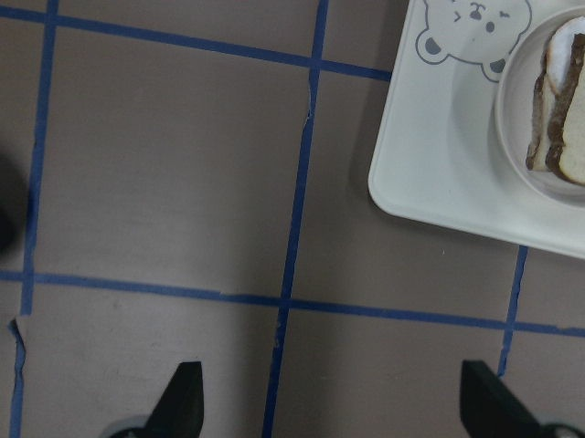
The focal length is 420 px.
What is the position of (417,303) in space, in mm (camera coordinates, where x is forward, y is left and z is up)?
(436, -126, -85)

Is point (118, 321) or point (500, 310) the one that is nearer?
point (118, 321)

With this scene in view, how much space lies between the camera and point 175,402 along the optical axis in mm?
119

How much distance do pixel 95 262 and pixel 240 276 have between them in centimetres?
13.7

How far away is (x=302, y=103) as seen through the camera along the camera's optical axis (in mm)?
408

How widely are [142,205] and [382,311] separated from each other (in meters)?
0.259

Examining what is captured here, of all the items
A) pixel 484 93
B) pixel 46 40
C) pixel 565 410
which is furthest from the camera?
pixel 565 410

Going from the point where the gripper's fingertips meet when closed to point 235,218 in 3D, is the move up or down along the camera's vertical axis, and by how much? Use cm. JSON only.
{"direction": "up", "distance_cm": 6.0}

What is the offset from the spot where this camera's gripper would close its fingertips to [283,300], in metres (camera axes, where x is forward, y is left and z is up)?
(0.261, 0.024, -0.022)

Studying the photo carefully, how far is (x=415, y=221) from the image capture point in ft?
1.411

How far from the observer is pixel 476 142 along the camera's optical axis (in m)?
0.428

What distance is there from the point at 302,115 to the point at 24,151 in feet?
0.843

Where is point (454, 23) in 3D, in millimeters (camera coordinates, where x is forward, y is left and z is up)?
(416, -157, 195)

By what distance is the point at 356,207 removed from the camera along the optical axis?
0.422 m

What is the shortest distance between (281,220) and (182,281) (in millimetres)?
112

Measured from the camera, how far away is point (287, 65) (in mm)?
404

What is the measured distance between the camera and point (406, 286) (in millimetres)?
434

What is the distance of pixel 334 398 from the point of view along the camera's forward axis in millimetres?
435

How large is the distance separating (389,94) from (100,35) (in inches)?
10.78

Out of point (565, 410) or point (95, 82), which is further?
point (565, 410)

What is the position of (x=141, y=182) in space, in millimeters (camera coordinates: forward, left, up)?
(398, 144, 36)

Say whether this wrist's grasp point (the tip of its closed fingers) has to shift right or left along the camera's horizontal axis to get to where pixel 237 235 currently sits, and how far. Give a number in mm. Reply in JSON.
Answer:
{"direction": "left", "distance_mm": 69}

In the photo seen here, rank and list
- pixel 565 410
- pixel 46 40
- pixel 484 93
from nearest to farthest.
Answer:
pixel 46 40, pixel 484 93, pixel 565 410

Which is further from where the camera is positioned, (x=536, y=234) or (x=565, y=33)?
(x=536, y=234)

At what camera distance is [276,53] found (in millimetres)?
402

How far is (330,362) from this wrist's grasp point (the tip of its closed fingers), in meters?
0.286

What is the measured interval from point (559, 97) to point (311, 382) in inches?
14.41
